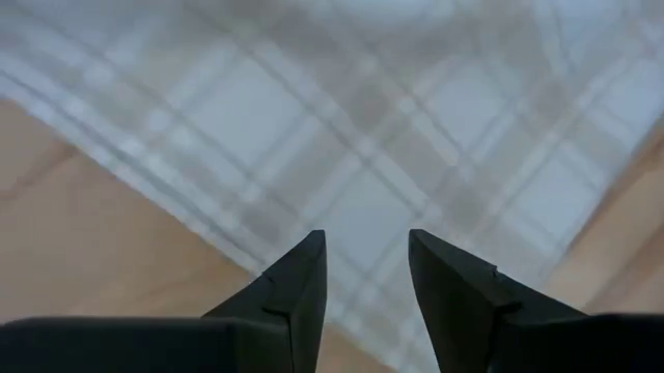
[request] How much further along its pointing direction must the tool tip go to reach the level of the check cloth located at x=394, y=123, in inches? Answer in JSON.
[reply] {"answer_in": 3}
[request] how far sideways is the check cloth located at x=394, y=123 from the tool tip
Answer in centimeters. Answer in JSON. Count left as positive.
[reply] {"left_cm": -2}
